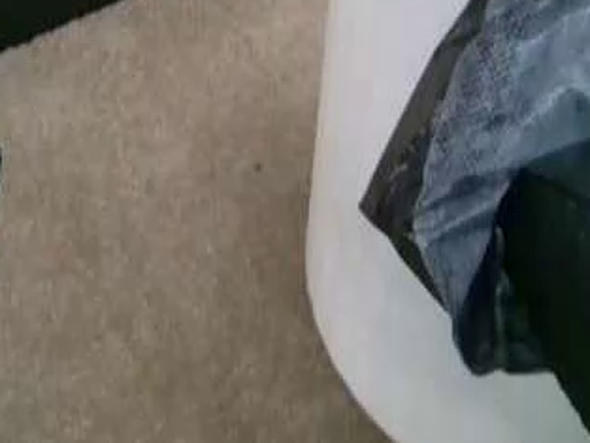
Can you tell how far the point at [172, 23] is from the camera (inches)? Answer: 21.1
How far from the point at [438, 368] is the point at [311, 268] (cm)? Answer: 10.0
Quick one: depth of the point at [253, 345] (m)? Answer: 0.385
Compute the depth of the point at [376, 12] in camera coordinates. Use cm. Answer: 24.0
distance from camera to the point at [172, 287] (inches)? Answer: 15.6
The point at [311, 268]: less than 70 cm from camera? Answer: yes
